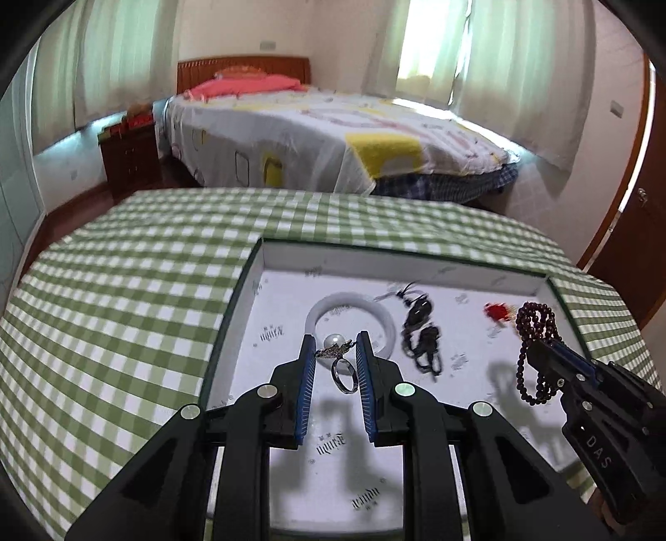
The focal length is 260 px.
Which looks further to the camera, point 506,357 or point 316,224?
point 316,224

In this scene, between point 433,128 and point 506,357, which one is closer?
point 506,357

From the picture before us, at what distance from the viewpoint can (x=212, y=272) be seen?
223mm

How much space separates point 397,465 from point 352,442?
0.108 feet

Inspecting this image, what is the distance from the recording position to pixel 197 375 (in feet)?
0.498

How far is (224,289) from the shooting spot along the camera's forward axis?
0.694ft

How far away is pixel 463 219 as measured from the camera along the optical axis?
39.6 cm

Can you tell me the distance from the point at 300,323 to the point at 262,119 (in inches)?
22.32

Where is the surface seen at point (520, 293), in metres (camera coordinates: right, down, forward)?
(0.219, 0.018, 0.248)

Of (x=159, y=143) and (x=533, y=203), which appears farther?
(x=159, y=143)

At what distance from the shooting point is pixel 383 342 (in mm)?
190

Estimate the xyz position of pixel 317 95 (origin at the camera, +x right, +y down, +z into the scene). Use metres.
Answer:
(-0.123, -1.210, 1.365)

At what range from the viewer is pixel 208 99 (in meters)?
1.202

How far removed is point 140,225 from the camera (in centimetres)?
26.8

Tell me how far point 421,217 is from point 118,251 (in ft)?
1.414

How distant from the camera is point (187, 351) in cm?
16.3

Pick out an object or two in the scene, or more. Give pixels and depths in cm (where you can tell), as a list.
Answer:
- dark wooden nightstand (129, 158)
- pearl ring (338, 354)
- bed (333, 137): 40.6 cm
- red charm (495, 312): 21.4 cm
- green checked cloth (125, 291): 19.0 cm
- black-and-white bracelet (421, 333)

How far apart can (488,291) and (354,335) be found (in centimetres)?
16.7
